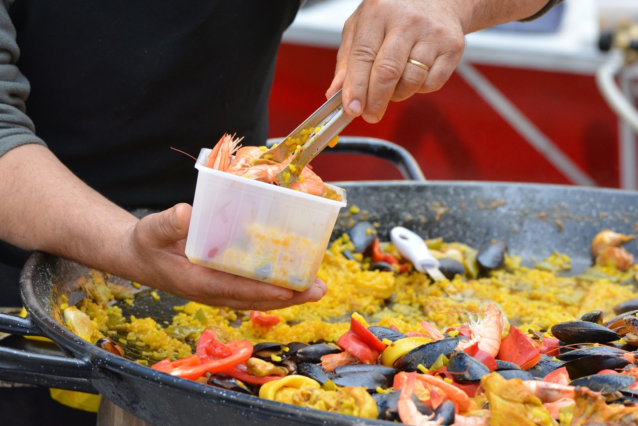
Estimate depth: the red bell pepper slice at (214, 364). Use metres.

0.754 m

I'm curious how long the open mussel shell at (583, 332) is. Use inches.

2.6 in

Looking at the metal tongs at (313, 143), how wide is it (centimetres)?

3.2 cm

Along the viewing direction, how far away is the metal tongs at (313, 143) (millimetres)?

825 mm

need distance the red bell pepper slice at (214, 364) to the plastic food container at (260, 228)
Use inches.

5.0 in

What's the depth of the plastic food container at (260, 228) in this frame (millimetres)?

786 mm

